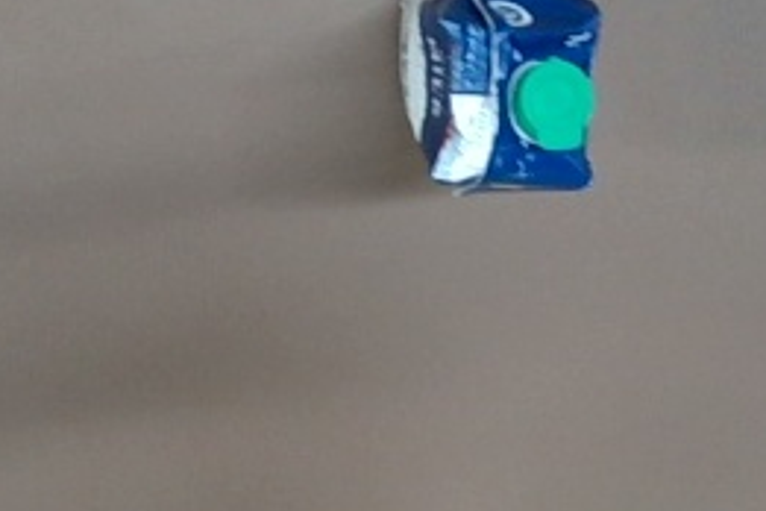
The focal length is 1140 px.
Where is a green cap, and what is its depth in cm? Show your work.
Pixel: (556, 101)
Edge pixels: (553, 60), (553, 151)
Apparent span = 151 - 60 = 91 px
Physical span ≈ 3.6 cm
Depth = focal length * physical span / apparent span = 1140 * 3.6 / 91 = 45.1 cm
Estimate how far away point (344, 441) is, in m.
0.693
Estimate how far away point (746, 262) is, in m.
0.659
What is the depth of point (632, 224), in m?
0.655
